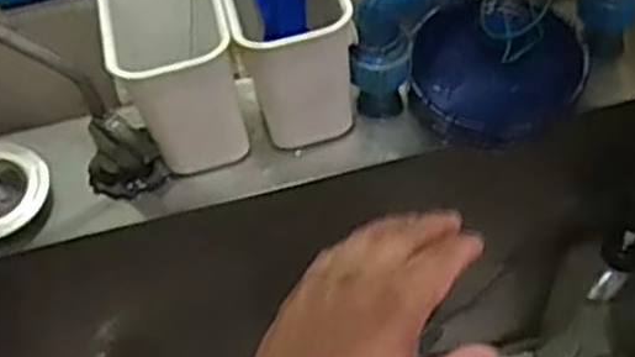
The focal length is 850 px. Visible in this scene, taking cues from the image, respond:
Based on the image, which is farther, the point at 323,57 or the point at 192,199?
the point at 192,199

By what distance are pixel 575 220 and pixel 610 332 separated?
151mm

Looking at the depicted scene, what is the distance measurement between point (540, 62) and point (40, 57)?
1.106 ft

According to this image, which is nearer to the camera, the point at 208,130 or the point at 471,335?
the point at 208,130

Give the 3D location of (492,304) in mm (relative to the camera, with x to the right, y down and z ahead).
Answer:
(201, 144, 970)

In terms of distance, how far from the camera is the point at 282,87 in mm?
545

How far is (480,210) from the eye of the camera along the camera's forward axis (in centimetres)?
95.6

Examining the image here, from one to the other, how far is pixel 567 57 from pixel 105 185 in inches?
13.20

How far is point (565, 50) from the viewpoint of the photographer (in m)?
0.598

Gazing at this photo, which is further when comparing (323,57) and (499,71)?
(499,71)

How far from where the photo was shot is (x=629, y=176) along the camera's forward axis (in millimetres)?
667

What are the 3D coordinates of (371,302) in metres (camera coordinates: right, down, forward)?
(0.026, 0.059, 0.409)

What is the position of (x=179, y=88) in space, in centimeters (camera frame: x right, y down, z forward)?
(-8.4, -5.5, 52.2)

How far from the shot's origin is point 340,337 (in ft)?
1.310

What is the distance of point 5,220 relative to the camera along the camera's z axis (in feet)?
1.876

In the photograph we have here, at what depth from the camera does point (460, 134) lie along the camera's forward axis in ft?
1.880

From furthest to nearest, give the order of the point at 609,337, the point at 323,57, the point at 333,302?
1. the point at 609,337
2. the point at 323,57
3. the point at 333,302

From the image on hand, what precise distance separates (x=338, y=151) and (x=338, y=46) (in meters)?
0.089

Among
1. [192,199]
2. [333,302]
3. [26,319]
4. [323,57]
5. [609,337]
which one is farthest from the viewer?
[26,319]

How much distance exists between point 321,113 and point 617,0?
215mm

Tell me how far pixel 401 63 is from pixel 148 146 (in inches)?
6.75

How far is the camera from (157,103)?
52.7 centimetres

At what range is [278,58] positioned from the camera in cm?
52.4
